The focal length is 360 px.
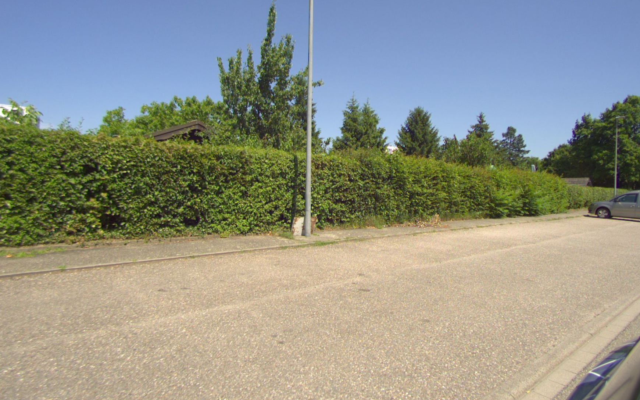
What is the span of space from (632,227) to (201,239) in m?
19.0

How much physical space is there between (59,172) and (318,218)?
21.5 ft

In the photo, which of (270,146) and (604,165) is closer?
(270,146)

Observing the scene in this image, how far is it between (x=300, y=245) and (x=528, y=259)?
496 cm

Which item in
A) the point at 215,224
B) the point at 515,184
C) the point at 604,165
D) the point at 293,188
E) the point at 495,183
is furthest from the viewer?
the point at 604,165

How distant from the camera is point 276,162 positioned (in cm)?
956

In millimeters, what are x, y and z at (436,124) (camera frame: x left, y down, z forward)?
(-16644, -10348, 52585)

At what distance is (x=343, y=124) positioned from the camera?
1569 inches

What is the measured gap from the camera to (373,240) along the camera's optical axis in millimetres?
9461

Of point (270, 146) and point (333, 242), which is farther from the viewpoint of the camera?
point (270, 146)

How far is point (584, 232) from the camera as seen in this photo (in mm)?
13997

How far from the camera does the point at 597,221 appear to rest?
1911cm

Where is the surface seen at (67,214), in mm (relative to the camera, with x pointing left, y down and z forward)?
(4864, 263, 6862)

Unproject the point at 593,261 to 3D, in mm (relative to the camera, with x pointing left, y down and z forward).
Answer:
(-6124, 1324, 8421)

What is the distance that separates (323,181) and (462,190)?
27.4 feet

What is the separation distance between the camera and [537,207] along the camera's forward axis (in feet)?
68.5

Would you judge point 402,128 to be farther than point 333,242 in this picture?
Yes

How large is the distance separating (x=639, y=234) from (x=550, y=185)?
31.1ft

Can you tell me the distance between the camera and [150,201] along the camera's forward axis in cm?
772

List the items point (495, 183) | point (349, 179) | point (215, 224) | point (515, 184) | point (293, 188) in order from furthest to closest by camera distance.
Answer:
point (515, 184) → point (495, 183) → point (349, 179) → point (293, 188) → point (215, 224)

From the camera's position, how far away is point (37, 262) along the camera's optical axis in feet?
18.5

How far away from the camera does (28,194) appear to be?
6.33 meters

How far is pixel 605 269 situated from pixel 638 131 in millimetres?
60658
